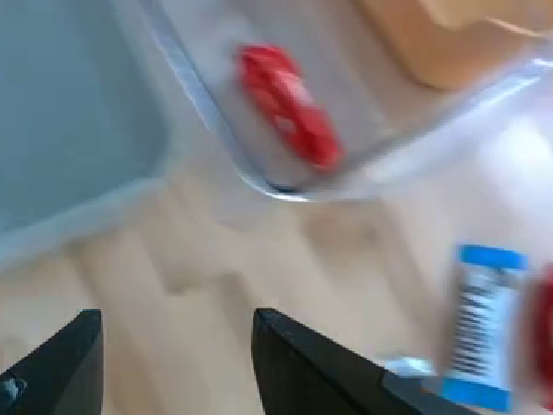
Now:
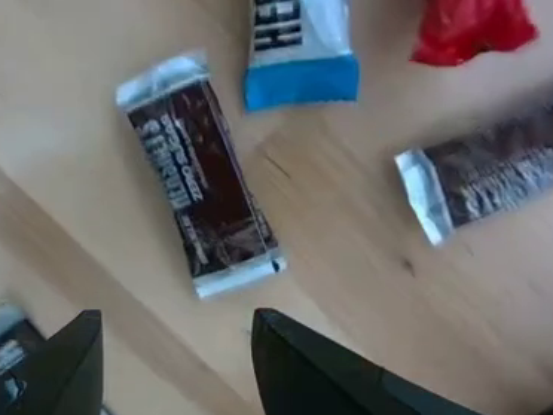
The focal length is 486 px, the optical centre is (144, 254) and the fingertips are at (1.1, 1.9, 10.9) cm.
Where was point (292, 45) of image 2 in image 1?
[479, 375]
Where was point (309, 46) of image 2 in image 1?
[487, 378]
